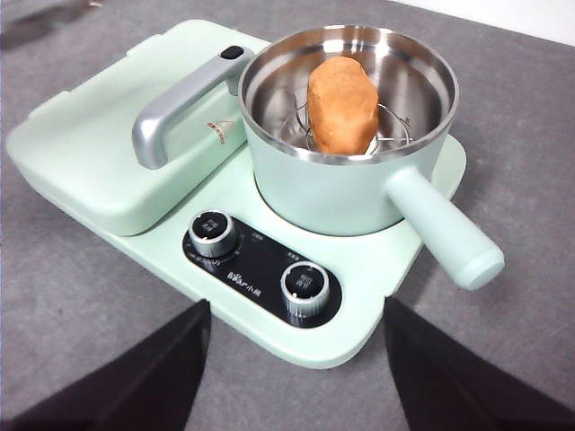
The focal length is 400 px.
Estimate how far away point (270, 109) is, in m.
0.33
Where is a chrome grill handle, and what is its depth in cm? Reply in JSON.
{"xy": [186, 92], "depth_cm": 32.0}
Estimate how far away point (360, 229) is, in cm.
31.1
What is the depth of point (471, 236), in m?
0.23
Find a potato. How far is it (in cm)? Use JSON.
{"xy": [342, 102], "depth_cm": 29.0}
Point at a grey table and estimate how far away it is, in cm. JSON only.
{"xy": [81, 304], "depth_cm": 35.1}
